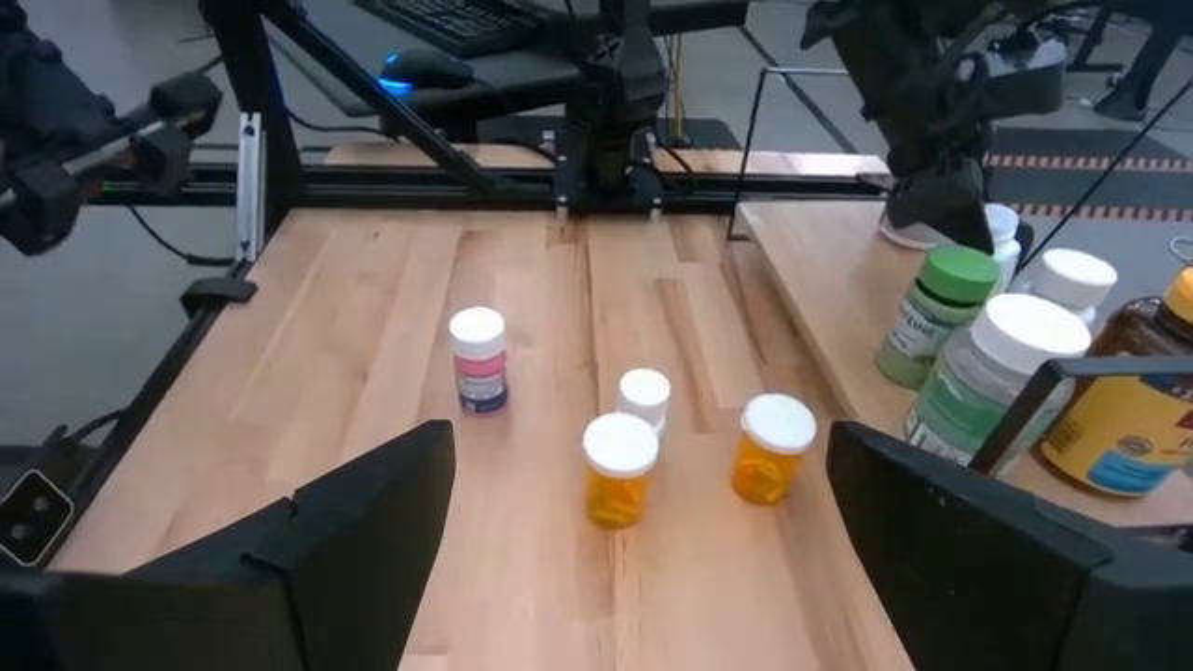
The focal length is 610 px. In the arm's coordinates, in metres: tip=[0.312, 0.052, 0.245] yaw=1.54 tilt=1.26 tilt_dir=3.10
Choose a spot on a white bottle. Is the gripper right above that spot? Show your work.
White bottle: at (1070, 280)
Spot straight below the gripper: below the picture
Offset right in the picture ~ 0.304 m
Offset up in the picture ~ 0.256 m
Picture right, in the arm's axes = (cos(yaw), sin(yaw)) = (cos(1.54), sin(1.54)) = (0.031, 1.000)
Picture up, in the arm's axes = (-sin(yaw), cos(yaw)) = (-1.000, 0.031)
Move = offset right * picture right + offset up * picture up = 0.304 * (0.031, 1.000) + 0.256 * (-1.000, 0.031) = (-0.247, 0.312) m
New position = tip + move = (0.312, 0.052) + (-0.247, 0.312) = (0.065, 0.364) m
Distance to move = sqrt((-0.247)**2 + 0.312**2) = 0.398 m
Lined up (within 0.02 m)? 0.398 >= 0.02, so no
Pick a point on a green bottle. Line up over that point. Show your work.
Green bottle: at (951, 289)
Spot straight below the gripper: below the picture
Offset right in the picture ~ 0.225 m
Offset up in the picture ~ 0.251 m
Picture right, in the arm's axes = (cos(yaw), sin(yaw)) = (cos(1.54), sin(1.54)) = (0.031, 1.000)
Picture up, in the arm's axes = (-sin(yaw), cos(yaw)) = (-1.000, 0.031)
Move = offset right * picture right + offset up * picture up = 0.225 * (0.031, 1.000) + 0.251 * (-1.000, 0.031) = (-0.244, 0.233) m
New position = tip + move = (0.312, 0.052) + (-0.244, 0.233) = (0.068, 0.285) m
Distance to move = sqrt((-0.244)**2 + 0.233**2) = 0.337 m
Lined up already (within 0.02 m)? 0.337 >= 0.02, so no
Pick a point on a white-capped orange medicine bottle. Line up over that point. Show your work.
White-capped orange medicine bottle: at (776, 438)
Spot straight below the gripper: below the picture
Offset right in the picture ~ 0.108 m
Offset up in the picture ~ 0.178 m
Picture right, in the arm's axes = (cos(yaw), sin(yaw)) = (cos(1.54), sin(1.54)) = (0.031, 1.000)
Picture up, in the arm's axes = (-sin(yaw), cos(yaw)) = (-1.000, 0.031)
Move = offset right * picture right + offset up * picture up = 0.108 * (0.031, 1.000) + 0.178 * (-1.000, 0.031) = (-0.175, 0.114) m
New position = tip + move = (0.312, 0.052) + (-0.175, 0.114) = (0.137, 0.166) m
Distance to move = sqrt((-0.175)**2 + 0.114**2) = 0.209 m
Lined up already (within 0.02 m)? 0.209 >= 0.02, so no
